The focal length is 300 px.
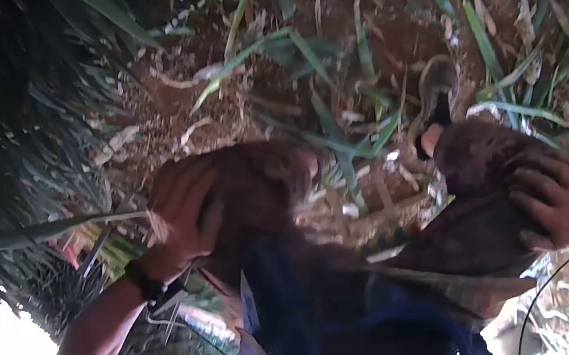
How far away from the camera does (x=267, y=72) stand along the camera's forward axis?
71.2 centimetres

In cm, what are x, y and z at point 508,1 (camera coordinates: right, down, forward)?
(52.0, -41.0, 46.2)

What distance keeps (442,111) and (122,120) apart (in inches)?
39.54

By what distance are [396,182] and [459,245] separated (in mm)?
535

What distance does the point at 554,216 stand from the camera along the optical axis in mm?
243

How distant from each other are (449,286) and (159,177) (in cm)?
41.6

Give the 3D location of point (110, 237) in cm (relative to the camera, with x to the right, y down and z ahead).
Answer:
(-70.6, 25.5, 104.3)

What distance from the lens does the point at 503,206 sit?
0.306m

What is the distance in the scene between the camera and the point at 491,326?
176.8 cm

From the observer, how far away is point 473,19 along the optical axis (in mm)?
520

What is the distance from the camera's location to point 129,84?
844 mm

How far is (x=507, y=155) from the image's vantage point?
1.048 feet

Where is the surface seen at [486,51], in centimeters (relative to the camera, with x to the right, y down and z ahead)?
(48.9, -30.5, 55.8)

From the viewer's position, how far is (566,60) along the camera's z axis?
1.580 feet

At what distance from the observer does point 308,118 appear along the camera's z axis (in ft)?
2.518

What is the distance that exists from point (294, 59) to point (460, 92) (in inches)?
17.41
